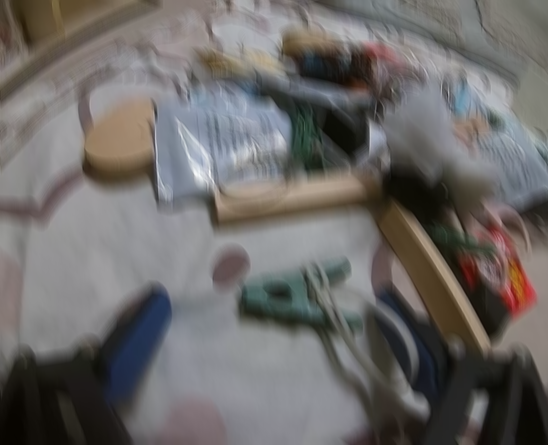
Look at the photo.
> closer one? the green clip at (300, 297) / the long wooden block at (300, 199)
Out of the green clip at (300, 297) and the long wooden block at (300, 199), closest to the camera is the green clip.
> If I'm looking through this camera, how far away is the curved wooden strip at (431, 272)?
The z-distance from the camera to the curved wooden strip at (431, 272) is 11.6 cm.
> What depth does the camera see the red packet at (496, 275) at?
The distance from the camera to the red packet at (496, 275) is 12.2 cm.
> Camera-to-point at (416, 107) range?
The point at (416, 107) has a depth from the camera of 11.3 cm.
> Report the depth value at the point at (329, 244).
The estimated depth of the point at (329, 244) from the camera is 13.3 cm.
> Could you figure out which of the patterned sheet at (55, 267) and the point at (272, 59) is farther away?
Comparing how far the patterned sheet at (55, 267) and the point at (272, 59) are from the camera, the farther is the point at (272, 59).
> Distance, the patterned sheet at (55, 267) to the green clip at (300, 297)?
Between the patterned sheet at (55, 267) and the green clip at (300, 297), the distance is 11.7 cm.
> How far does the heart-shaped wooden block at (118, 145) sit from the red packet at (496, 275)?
The vector from the red packet at (496, 275) to the heart-shaped wooden block at (118, 145) has a length of 24.4 cm.
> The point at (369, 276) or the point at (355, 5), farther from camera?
For the point at (369, 276) versus the point at (355, 5), the deeper object is the point at (355, 5).
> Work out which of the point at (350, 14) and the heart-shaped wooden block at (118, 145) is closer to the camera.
In the comparison between the point at (350, 14) and the heart-shaped wooden block at (118, 145), the closer to the camera is the heart-shaped wooden block at (118, 145).
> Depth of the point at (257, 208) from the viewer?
The depth of the point at (257, 208) is 13.0 cm.
